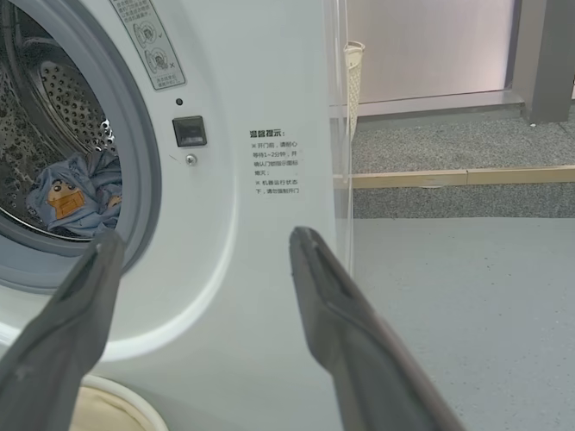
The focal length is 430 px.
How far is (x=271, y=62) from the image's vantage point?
0.795ft

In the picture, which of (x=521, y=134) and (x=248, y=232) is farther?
(x=521, y=134)

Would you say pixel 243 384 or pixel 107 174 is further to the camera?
pixel 107 174

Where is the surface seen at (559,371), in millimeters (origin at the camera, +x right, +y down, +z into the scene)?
(375, 217, 680)

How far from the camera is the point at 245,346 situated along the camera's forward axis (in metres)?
0.38

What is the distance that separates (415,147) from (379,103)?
0.720ft

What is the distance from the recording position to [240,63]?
0.24 metres

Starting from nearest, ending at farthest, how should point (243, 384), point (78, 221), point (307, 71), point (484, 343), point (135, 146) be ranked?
point (307, 71), point (135, 146), point (243, 384), point (78, 221), point (484, 343)

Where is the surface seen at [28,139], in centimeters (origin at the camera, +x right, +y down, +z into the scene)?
(-43.4, -12.6, 63.9)

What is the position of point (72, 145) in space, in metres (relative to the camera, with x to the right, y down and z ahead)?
(-0.394, -0.127, 0.719)

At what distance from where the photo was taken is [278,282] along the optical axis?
330 mm

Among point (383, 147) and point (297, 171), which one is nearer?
point (297, 171)

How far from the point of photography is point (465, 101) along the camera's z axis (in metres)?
1.17

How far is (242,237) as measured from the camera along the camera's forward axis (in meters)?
0.31

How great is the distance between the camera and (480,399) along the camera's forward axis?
64.8cm

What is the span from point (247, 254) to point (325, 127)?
114 millimetres

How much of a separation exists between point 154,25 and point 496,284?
77.2 centimetres

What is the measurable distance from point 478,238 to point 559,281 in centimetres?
16.0

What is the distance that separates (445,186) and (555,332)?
34.3 centimetres

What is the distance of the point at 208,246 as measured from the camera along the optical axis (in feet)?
1.12

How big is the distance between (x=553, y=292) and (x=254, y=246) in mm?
688

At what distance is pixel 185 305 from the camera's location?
1.250ft

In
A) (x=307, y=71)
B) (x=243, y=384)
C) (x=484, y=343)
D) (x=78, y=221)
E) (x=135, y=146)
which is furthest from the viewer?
(x=484, y=343)
